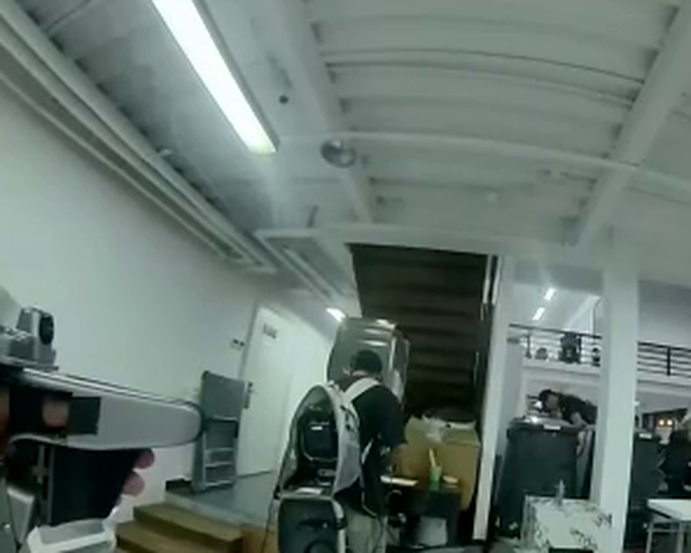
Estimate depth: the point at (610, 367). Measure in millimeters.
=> Roughly 1881 mm.
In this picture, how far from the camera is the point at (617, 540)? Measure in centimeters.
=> 136.1 cm from the camera.
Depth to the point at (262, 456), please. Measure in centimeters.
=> Looks like 447.2 cm.
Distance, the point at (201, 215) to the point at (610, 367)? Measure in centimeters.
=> 334.2 cm
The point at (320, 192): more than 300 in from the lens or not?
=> No.
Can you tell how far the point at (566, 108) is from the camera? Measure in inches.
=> The point at (566, 108) sits about 64.9 in away.
